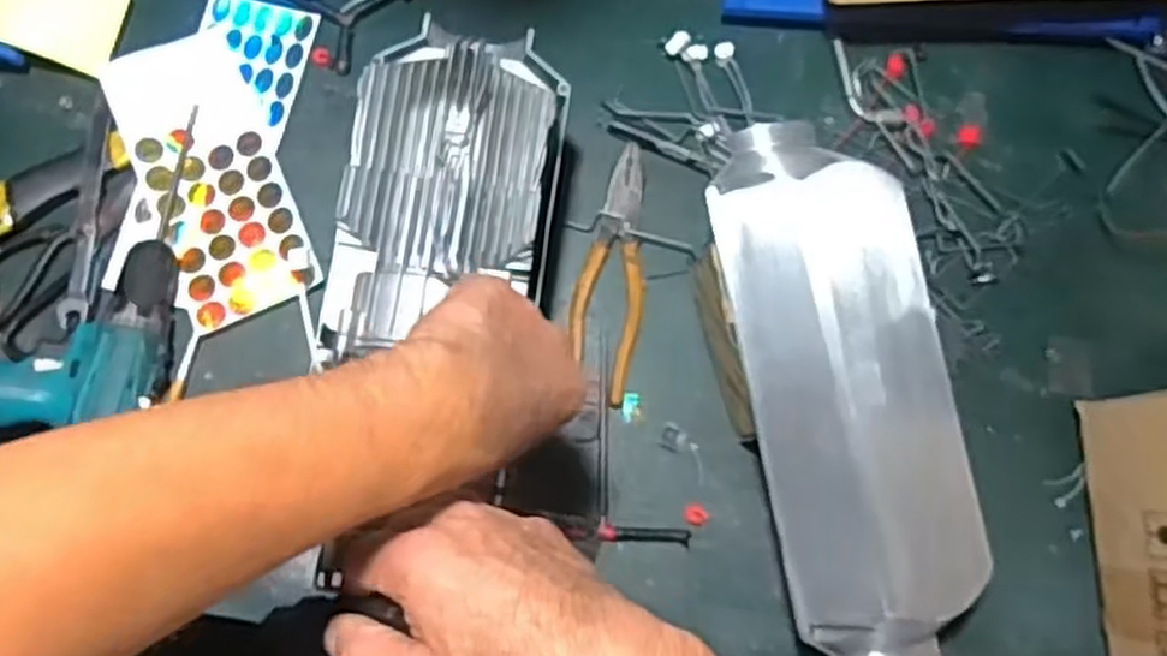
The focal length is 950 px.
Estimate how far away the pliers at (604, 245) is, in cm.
72.5
